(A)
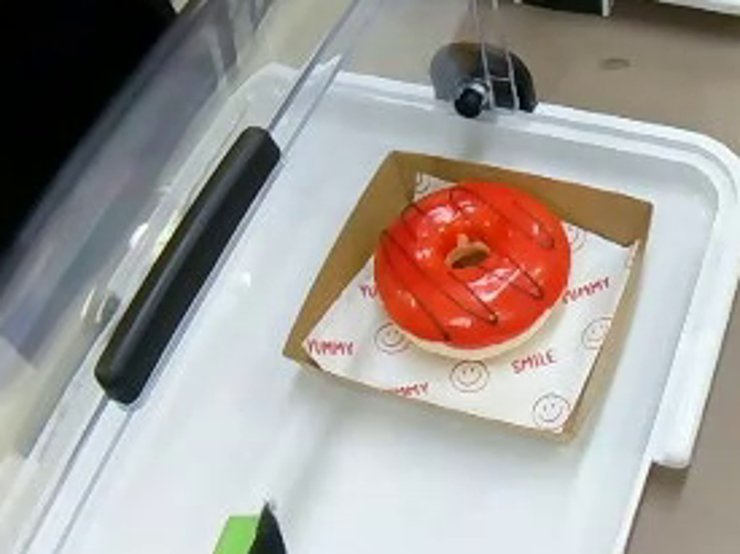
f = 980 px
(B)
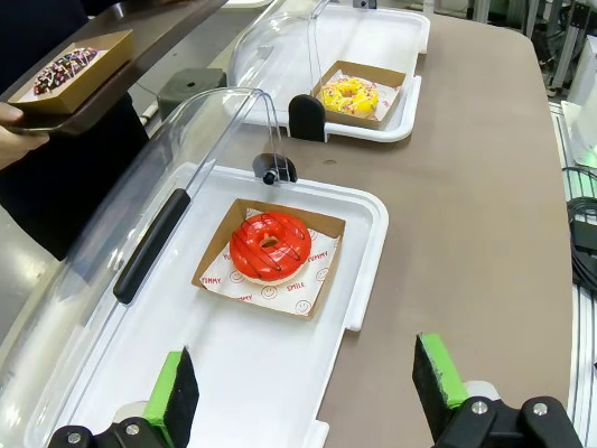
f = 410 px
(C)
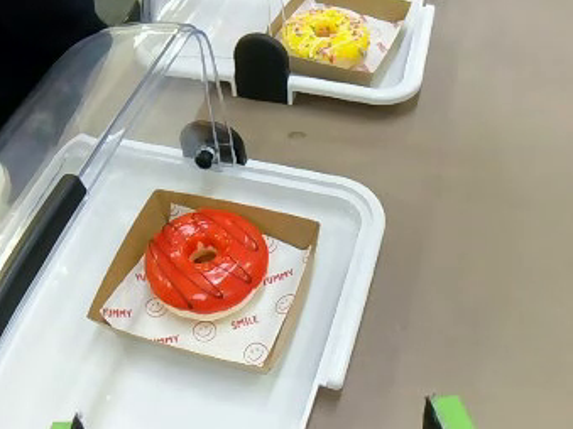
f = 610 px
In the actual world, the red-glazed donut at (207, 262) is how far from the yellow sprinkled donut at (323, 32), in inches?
About 12.2 inches
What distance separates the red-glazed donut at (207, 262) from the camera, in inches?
About 17.8 inches
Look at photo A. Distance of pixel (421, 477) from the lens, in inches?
About 17.0 inches
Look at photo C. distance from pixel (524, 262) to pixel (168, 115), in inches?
About 14.3 inches
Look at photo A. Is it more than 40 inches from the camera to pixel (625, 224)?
No
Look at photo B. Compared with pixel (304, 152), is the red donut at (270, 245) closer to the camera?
Yes
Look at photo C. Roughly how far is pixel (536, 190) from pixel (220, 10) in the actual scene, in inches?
About 13.5 inches
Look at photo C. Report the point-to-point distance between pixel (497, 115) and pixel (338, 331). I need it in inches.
About 12.1 inches
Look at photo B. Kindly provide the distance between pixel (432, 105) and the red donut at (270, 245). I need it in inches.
About 15.4 inches
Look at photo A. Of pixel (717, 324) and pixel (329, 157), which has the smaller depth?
Pixel (717, 324)
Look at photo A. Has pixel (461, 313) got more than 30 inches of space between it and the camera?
No
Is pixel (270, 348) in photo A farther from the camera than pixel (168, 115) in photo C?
No
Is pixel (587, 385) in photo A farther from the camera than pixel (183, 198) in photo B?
Yes
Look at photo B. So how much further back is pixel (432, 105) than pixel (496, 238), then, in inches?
About 6.5 inches
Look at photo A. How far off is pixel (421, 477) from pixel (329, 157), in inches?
About 7.9 inches
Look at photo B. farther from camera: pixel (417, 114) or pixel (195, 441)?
Pixel (417, 114)
